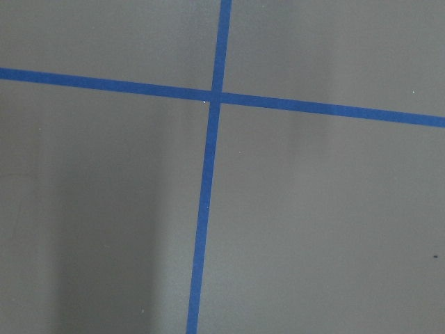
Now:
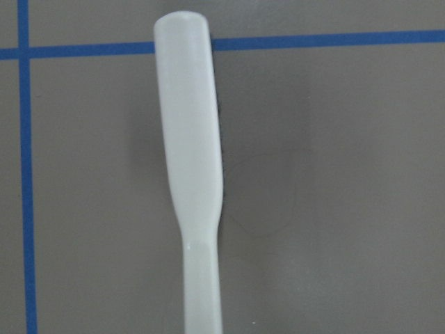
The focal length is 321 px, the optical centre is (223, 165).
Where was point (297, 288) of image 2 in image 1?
[14, 300]
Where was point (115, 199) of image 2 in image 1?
out of view
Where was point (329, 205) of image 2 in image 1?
[49, 228]
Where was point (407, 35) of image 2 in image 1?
[130, 85]
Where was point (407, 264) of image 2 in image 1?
[112, 286]
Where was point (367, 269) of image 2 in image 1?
[77, 288]
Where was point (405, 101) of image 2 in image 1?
[123, 144]
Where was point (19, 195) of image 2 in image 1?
out of view
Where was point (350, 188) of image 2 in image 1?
[68, 214]
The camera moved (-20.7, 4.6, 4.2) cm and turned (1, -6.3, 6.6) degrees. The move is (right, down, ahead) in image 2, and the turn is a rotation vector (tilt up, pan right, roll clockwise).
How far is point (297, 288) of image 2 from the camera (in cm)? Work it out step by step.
Same point in image 1: (14, 300)
Lens distortion: small
Corrected for the turn = (14, 300) rotated by (-1, 6.3, -6.6) degrees = (76, 318)
Parallax in x = 76 - 297 = -221 px
Pixels from centre = 76 - 223 = -147 px
Depth = (focal length * move right - pixels from centre * move ahead) / parallax = (321 * (-20.7) - (-147) * 4.2) / (-221) = (-6644.7 - (-617.4)) / (-221) = -6027.3 / (-221) = 27.3 cm
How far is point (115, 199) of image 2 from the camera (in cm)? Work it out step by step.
Same point in image 1: out of view, so can't triangulate
Depth by eye: about 28.0 cm
